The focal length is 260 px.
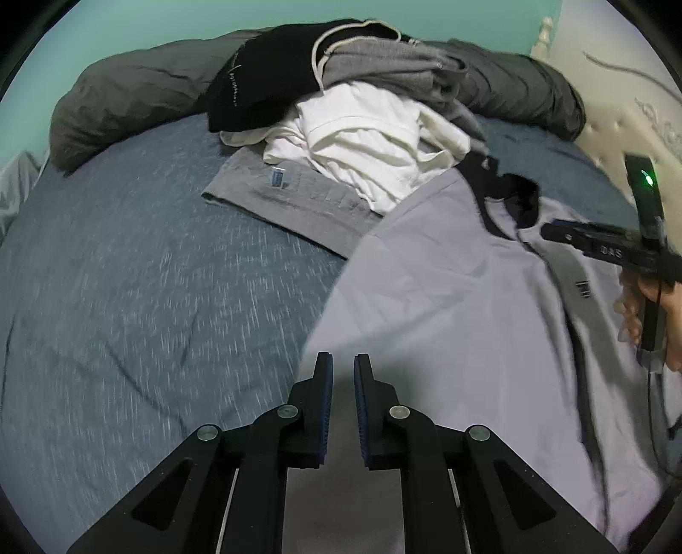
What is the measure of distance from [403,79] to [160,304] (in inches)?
14.04

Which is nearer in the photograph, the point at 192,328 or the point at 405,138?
the point at 192,328

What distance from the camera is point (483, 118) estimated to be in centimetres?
57.2

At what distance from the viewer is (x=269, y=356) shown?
7.61 inches

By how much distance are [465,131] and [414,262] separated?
0.270 meters

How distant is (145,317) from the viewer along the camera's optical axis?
0.647ft

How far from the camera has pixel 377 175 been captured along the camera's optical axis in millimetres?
260

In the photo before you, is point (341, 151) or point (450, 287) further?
point (341, 151)

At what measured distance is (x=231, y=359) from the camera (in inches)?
7.45

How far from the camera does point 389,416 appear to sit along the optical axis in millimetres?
70

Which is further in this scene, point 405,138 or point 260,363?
point 405,138

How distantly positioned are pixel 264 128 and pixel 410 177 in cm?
19.6

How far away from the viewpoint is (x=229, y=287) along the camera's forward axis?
0.222m

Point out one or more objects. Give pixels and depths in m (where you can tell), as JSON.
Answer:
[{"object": "dark grey duvet", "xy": [127, 106]}, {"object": "cream tufted headboard", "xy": [630, 127]}, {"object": "flat grey garment", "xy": [290, 196], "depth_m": 0.253}, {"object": "white garment", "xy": [371, 136], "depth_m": 0.248}, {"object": "light lilac jacket", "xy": [448, 298], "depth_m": 0.203}]

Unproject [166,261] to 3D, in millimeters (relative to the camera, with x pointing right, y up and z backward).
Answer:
(-185, 31, -232)

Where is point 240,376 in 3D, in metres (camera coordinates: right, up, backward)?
(-0.077, -0.066, -0.183)

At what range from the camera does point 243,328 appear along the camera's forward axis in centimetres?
20.3

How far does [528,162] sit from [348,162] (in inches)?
20.46
